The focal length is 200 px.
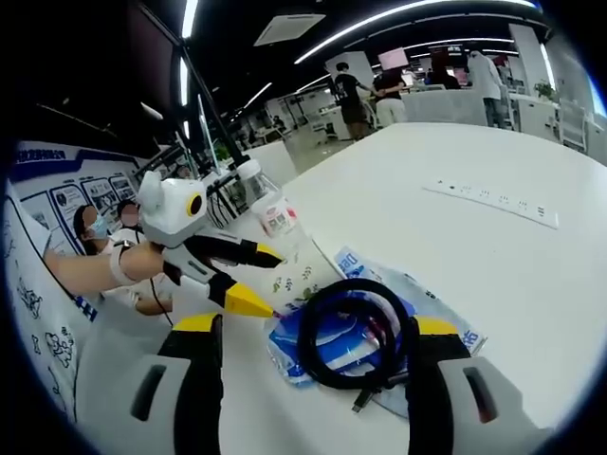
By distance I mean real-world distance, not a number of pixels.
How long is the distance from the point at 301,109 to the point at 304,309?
5.391m

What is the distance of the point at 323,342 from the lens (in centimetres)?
18.0

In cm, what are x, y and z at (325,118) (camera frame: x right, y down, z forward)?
(29.0, -248.9, 391.3)

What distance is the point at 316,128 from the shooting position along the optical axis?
4.289 metres

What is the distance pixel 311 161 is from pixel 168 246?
11.349 feet

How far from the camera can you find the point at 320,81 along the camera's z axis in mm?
4061

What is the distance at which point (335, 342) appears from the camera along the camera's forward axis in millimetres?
177

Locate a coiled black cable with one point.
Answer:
(357, 339)

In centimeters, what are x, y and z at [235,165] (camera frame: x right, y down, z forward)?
(-26.0, -22.1, 61.7)

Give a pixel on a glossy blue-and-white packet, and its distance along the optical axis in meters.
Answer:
(334, 343), 0.177 meters

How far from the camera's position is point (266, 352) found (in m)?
0.212

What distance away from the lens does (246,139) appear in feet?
15.337

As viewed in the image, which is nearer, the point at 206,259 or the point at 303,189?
the point at 206,259

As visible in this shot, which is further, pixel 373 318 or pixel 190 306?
pixel 190 306

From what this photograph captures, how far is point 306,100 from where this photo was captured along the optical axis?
4346 millimetres

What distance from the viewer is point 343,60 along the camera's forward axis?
3.541 m

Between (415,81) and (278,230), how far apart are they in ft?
11.960

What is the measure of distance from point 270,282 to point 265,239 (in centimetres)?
24.0

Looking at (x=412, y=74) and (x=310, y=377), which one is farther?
(x=412, y=74)
